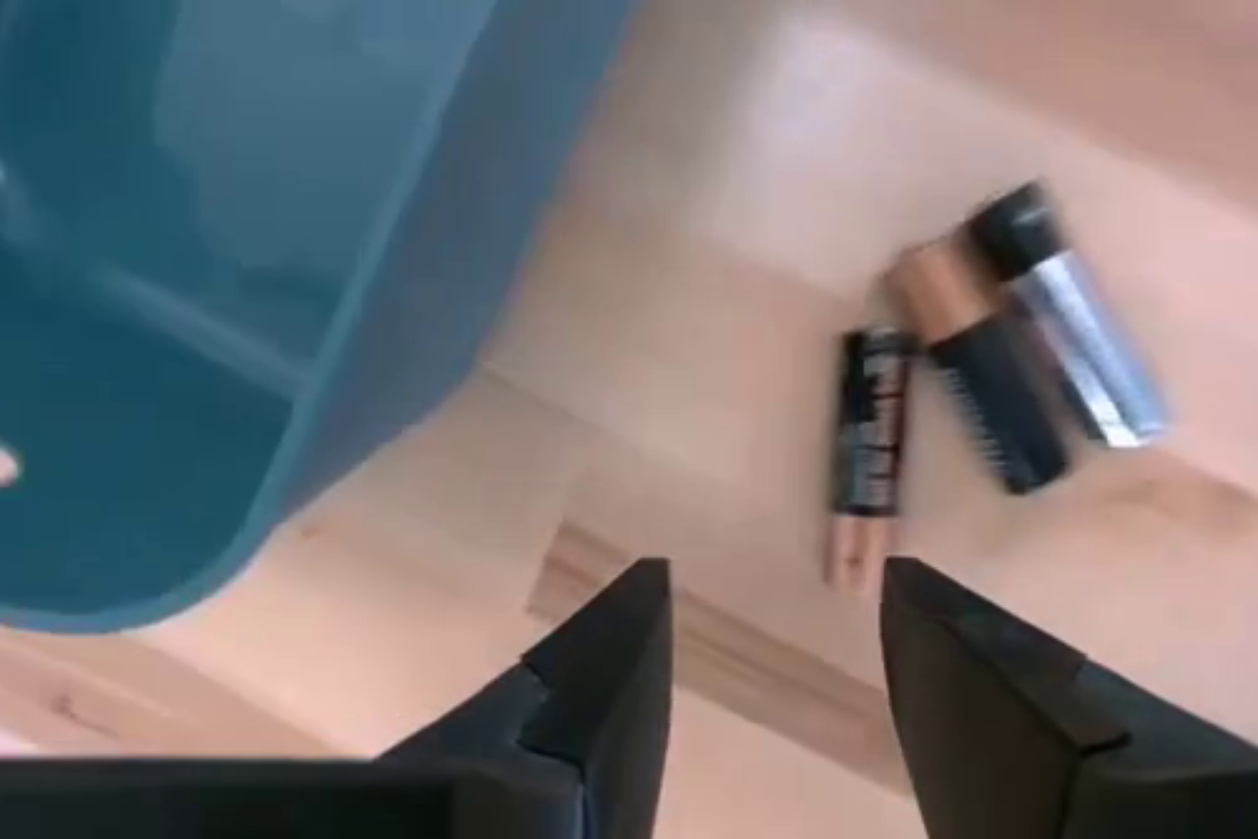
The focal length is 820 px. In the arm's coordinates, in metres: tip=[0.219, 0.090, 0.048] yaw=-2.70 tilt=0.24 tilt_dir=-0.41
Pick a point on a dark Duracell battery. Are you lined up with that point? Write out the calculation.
Dark Duracell battery: pixel (965, 335)
Going straight down, the gripper lands at: (787, 503)
Error right in the picture ≈ 0.031 m
Error up in the picture ≈ 0.034 m
Picture right, in the arm's axes = (cos(yaw), sin(yaw)) = (cos(-2.70), sin(-2.70)) = (-0.904, -0.427)
Picture up, in the arm's axes = (-sin(yaw), cos(yaw)) = (0.427, -0.904)
Move = error right · picture right + error up · picture up = 0.031 · (-0.904, -0.427) + 0.034 · (0.427, -0.904) = (-0.014, -0.044) m
Target = tip + move = (0.219, 0.090) + (-0.014, -0.044) = (0.205, 0.046) m
Distance to move = √((-0.014)² + (-0.044)²) = 0.046 m
Lined up (within 0.02 m)? 0.046 ≥ 0.02, so no
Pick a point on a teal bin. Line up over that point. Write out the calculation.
Teal bin: pixel (217, 189)
Going straight down, the gripper lands at: (787, 503)
Error right in the picture ≈ -0.114 m
Error up in the picture ≈ 0.061 m
Picture right, in the arm's axes = (cos(yaw), sin(yaw)) = (cos(-2.70), sin(-2.70)) = (-0.904, -0.427)
Picture up, in the arm's axes = (-sin(yaw), cos(yaw)) = (0.427, -0.904)
Move = error right · picture right + error up · picture up = -0.114 · (-0.904, -0.427) + 0.061 · (0.427, -0.904) = (0.129, -0.006) m
Target = tip + move = (0.219, 0.090) + (0.129, -0.006) = (0.348, 0.084) m
Distance to move = √(0.129² + (-0.006)²) = 0.129 m
Lined up before moving (within 0.02 m)? 0.129 ≥ 0.02, so no
